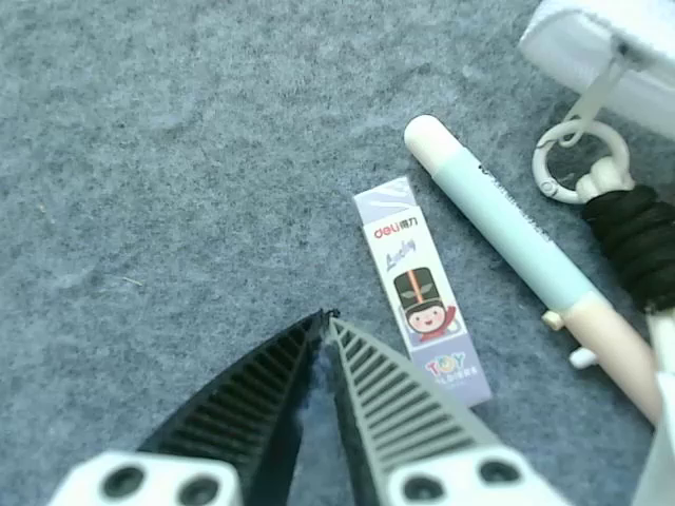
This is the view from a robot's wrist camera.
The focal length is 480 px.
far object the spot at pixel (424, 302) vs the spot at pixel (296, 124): spot at pixel (296, 124)
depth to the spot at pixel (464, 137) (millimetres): 136
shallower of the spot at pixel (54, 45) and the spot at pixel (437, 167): spot at pixel (437, 167)
